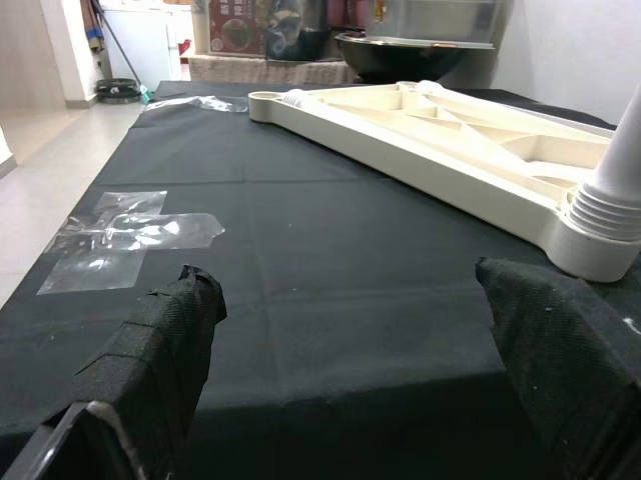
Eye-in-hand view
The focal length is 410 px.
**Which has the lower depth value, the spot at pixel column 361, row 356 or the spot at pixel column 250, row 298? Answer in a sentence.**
The spot at pixel column 361, row 356 is in front.

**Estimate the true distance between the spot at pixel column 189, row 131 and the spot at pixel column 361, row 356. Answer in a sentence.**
My estimate is 45.3 centimeters.

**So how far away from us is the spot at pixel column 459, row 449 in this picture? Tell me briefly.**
Depth: 20.2 centimeters.

